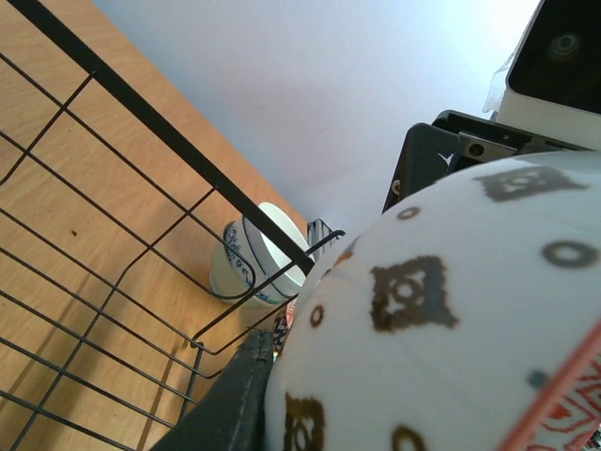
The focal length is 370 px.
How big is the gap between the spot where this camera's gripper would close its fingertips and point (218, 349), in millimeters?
332

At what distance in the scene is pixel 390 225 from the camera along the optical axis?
0.242ft

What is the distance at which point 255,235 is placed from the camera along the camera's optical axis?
39.7 centimetres

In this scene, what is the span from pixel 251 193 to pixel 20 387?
0.493 m

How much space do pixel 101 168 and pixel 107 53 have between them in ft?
0.867

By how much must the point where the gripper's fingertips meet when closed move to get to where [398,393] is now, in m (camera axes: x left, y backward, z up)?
(-0.013, 0.046, 0.011)

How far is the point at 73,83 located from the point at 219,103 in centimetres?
32.5

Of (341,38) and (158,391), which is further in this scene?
(341,38)

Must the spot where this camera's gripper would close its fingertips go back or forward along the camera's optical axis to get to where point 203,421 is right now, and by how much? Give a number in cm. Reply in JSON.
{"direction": "back", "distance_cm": 4.2}

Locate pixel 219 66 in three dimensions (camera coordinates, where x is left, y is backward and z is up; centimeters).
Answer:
(15.3, -71.9, 30.7)

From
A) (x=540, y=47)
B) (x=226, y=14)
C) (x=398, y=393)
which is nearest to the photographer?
(x=398, y=393)

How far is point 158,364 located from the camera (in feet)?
1.080

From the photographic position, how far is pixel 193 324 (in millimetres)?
391

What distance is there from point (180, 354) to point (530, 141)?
1.100ft

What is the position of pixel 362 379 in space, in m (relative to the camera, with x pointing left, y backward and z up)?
(-0.010, -0.054, -0.023)

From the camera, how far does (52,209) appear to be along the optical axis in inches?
13.12

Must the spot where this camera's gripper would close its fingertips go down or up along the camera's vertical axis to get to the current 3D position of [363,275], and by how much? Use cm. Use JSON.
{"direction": "up", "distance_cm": 2.4}

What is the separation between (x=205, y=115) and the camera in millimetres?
766

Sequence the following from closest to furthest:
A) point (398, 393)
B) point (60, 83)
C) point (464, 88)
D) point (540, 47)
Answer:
1. point (398, 393)
2. point (540, 47)
3. point (60, 83)
4. point (464, 88)

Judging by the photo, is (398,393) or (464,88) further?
(464,88)

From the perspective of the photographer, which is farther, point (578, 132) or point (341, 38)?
point (341, 38)

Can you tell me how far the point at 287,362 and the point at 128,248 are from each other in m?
0.355

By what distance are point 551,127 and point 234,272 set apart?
330mm

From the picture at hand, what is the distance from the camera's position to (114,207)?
15.59 inches

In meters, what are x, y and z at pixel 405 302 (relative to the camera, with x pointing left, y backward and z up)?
(-0.017, -0.057, -0.012)

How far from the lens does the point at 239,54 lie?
0.708 metres

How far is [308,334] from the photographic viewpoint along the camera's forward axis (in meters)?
0.069
